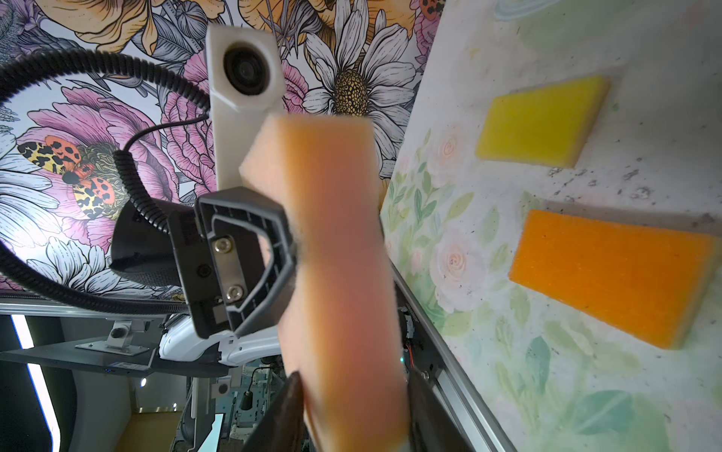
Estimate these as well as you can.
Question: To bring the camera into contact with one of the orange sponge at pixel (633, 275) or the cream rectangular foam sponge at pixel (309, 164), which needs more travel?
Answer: The orange sponge.

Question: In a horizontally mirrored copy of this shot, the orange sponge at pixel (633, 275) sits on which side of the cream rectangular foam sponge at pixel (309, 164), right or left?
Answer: Left.

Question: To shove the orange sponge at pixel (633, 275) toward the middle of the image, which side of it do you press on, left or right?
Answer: Right.

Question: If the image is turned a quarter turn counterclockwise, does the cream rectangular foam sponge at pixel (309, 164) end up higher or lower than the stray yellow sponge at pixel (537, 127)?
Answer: Lower.

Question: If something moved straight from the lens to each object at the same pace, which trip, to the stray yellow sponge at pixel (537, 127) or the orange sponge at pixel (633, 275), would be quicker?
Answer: The orange sponge.

